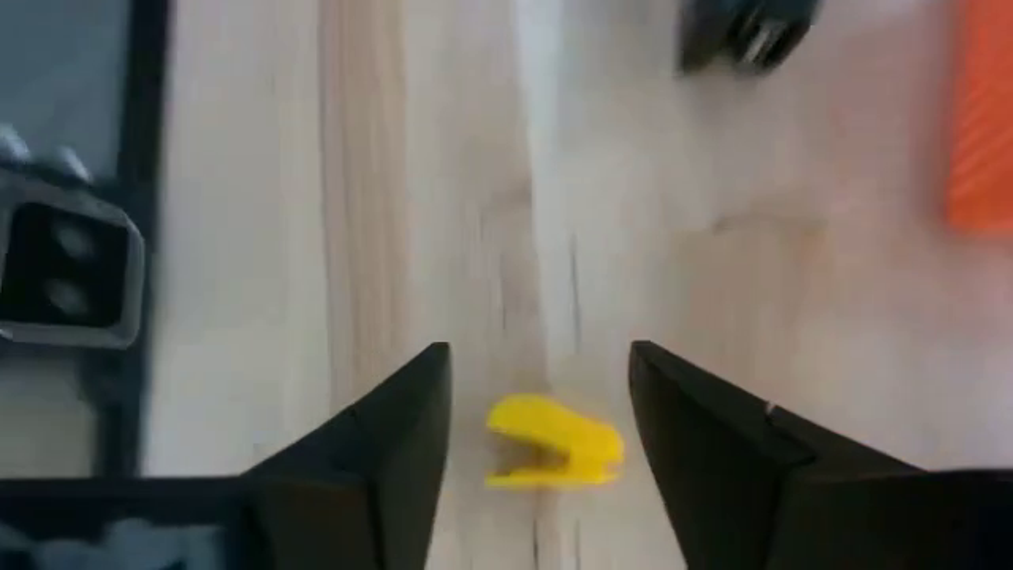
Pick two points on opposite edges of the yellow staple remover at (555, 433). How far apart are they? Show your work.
Physical span ≈ 2.4 cm
Edge pixels: (555, 399), (555, 486)
Span in the image = 486 − 399 = 87 px
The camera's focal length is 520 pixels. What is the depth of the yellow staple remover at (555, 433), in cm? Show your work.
Distance from the camera = focal length × physical span / span in the image = 520 × 2.4 / 87 = 14.3 cm
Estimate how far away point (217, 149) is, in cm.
19.0
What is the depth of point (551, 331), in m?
0.162
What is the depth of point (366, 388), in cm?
16.6
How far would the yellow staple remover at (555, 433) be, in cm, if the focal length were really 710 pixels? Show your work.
Distance from the camera = focal length × physical span / span in the image = 710 × 2.4 / 87 = 19.6 cm
